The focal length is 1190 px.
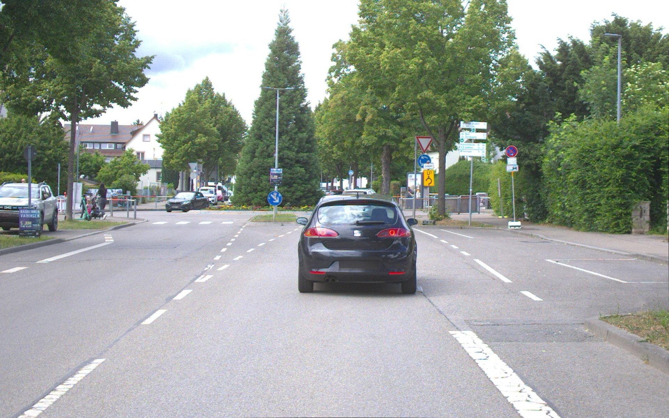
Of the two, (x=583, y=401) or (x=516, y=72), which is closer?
(x=583, y=401)

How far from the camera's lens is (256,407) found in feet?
27.7

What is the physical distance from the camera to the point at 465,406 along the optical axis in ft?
27.9

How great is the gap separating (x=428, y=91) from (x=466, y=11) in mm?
3849

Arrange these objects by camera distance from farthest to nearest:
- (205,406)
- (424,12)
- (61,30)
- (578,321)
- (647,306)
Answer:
(424,12)
(61,30)
(647,306)
(578,321)
(205,406)

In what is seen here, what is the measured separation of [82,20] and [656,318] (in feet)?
69.2

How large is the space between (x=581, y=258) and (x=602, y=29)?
23.5m

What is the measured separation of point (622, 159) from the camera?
35.8 metres

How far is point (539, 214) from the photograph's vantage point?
1926 inches

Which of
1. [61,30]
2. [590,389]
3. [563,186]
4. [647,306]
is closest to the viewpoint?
[590,389]

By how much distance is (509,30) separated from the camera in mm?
46715

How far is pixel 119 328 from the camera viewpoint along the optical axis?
43.0 ft

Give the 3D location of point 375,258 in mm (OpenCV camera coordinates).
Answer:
(599, 730, 16414)

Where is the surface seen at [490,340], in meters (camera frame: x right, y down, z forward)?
(1.63, 1.38, 12.24)

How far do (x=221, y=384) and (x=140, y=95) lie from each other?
38446 mm

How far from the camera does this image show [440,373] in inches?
395

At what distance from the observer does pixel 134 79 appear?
46.6m

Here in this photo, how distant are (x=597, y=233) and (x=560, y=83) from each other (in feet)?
35.2

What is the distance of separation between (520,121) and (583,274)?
25.6 m

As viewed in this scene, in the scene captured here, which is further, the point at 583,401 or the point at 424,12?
the point at 424,12

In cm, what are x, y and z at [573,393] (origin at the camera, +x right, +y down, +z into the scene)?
(183, 142, 905)

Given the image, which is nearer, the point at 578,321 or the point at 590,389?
the point at 590,389

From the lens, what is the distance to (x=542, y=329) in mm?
13223
